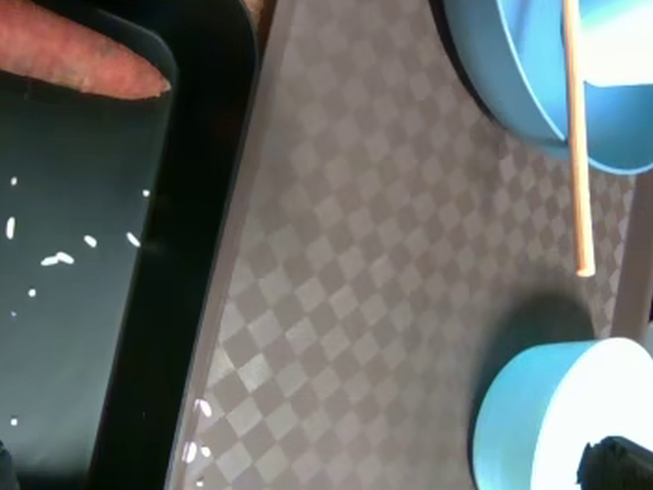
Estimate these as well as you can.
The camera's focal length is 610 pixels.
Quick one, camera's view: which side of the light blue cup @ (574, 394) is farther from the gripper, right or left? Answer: Right
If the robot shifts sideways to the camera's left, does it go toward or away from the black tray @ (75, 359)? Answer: Toward
